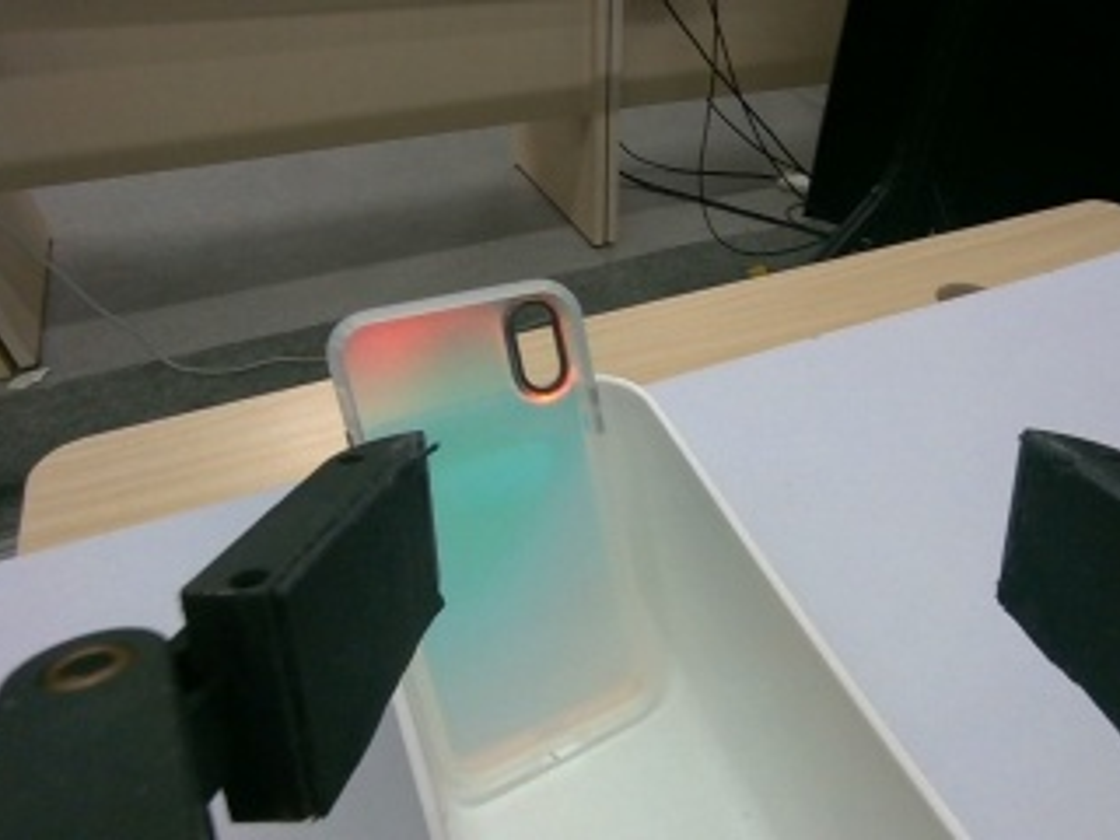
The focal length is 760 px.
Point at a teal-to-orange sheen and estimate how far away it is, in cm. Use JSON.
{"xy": [505, 526], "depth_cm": 24.7}
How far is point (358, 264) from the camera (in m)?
1.75
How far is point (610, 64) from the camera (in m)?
1.55
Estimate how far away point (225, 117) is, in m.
1.33
